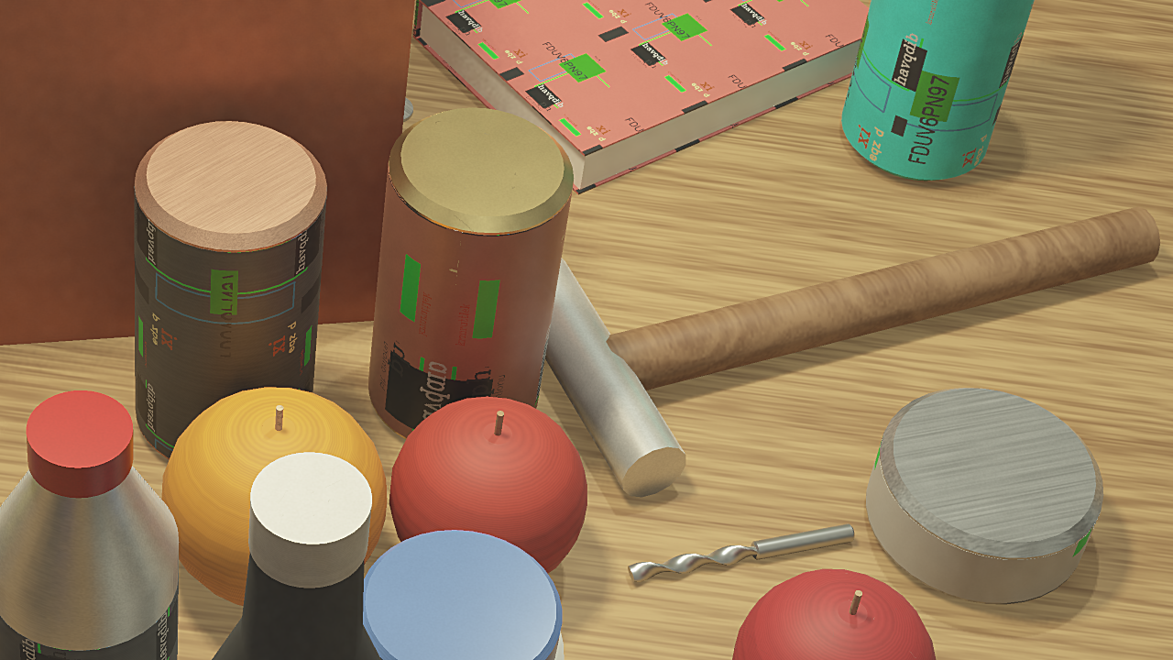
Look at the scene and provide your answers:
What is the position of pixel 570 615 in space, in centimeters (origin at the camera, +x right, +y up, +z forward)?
(-0.6, -10.3, 89.1)

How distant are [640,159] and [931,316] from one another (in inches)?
5.79

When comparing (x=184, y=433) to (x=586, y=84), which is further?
(x=586, y=84)

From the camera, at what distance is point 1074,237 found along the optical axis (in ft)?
3.39

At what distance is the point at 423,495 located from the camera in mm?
856

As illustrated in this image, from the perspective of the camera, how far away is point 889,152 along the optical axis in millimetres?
1074

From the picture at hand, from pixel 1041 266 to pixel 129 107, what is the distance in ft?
1.26

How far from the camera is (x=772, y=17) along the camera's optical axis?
3.674ft

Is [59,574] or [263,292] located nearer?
[59,574]

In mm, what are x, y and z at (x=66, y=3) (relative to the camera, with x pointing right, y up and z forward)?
(-177, 111, 841)

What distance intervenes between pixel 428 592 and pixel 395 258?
17.9cm

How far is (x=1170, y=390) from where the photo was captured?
39.91 inches

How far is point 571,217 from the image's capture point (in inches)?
41.02

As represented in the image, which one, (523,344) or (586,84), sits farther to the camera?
(586,84)

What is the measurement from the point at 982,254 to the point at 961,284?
18 mm

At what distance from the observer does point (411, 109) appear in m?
1.07

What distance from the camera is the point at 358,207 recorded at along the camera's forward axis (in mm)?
938
